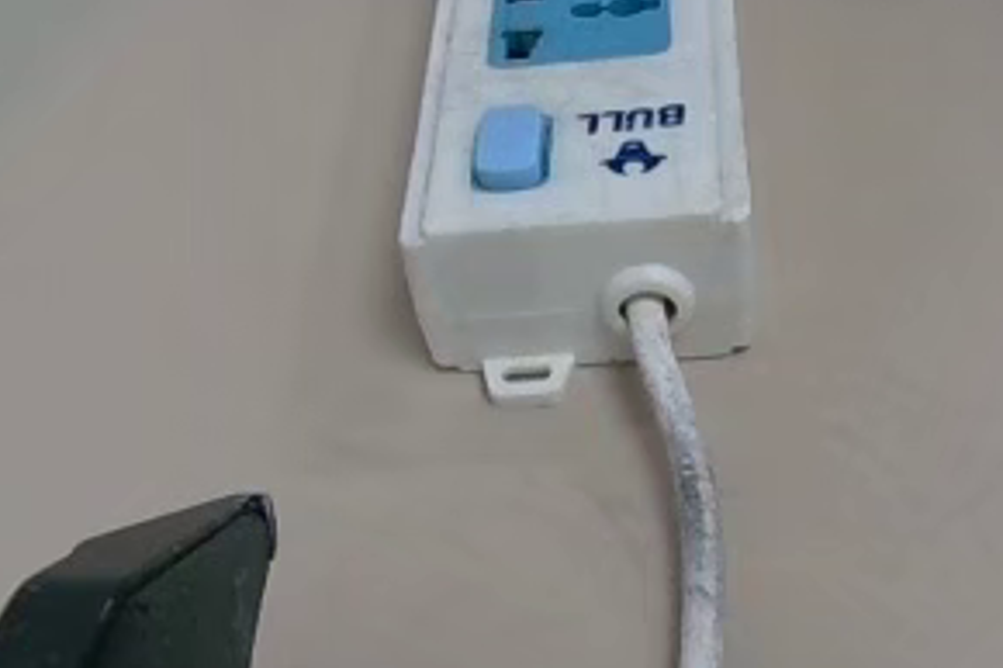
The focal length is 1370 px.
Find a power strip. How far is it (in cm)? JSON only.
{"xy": [579, 188], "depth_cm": 20.8}
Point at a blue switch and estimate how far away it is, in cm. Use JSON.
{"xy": [510, 160], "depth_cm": 20.9}
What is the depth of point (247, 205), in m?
0.271
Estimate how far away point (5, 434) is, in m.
0.236
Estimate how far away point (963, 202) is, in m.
0.248
